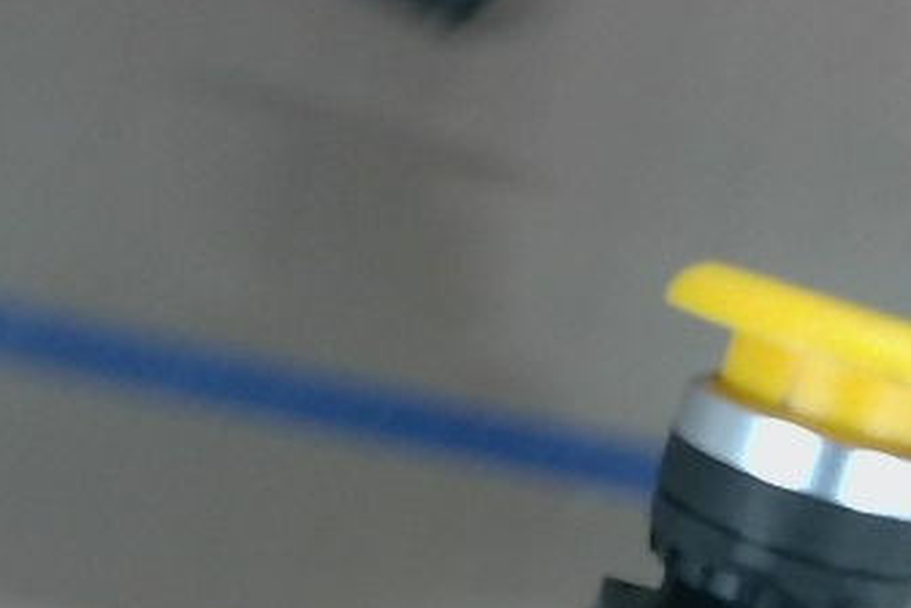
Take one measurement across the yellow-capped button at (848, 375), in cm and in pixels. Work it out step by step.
Actual size ≈ 1.2 cm
Opposite edges: (832, 429), (870, 307)
Apparent size = √((870 − 832)² + (429 − 307)²) = 128 px
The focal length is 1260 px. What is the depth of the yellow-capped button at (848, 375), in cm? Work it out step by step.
Distance from the camera = focal length × actual size ÷ apparent size = 1260 × 1.2 ÷ 128 = 11.8 cm
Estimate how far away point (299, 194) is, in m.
0.236
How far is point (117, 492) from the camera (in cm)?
23.8
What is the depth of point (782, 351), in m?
0.126
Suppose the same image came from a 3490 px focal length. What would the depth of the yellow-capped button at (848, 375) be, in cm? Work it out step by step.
Distance from the camera = focal length × actual size ÷ apparent size = 3490 × 1.2 ÷ 128 = 32.7 cm
